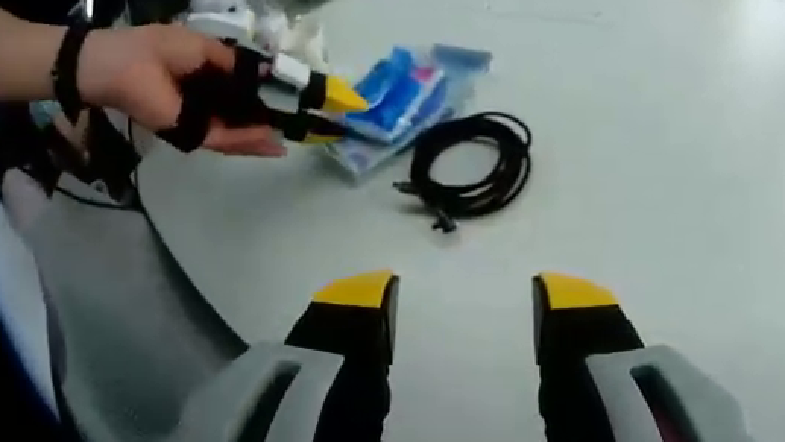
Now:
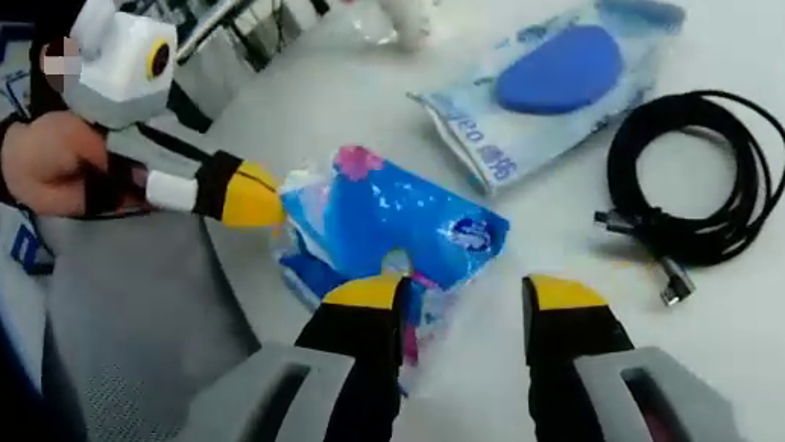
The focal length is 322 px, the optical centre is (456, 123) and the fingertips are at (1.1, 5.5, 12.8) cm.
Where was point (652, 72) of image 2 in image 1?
[454, 100]
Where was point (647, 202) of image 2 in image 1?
[430, 178]
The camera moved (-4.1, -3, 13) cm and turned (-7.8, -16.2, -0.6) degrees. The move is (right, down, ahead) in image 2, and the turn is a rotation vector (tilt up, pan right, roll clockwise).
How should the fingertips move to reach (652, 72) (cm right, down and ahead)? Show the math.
Match in image 1: (454, 100)
Lens distortion: too large to triangulate
Estimated depth ≈ 19.0 cm
Right of the camera ≈ 13.4 cm
Down from the camera ≈ -3.5 cm
Offset = (right, down, depth) - fingertips = (13.4, -3.5, 19.0) - (1.1, 5.5, 12.8) = (12.3, -9.0, 6.2) cm
Would closing now pinch that exact spot? no
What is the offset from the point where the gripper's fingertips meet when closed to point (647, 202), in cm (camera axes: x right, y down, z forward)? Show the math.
Match in image 1: (430, 178)
Lens distortion: too large to triangulate
Estimated depth ≈ 13.3 cm
Right of the camera ≈ 9.2 cm
Down from the camera ≈ 3.8 cm
Offset = (right, down, depth) - fingertips = (9.2, 3.8, 13.3) - (1.1, 5.5, 12.8) = (8.1, -1.7, 0.5) cm
Would closing now pinch that exact spot? no
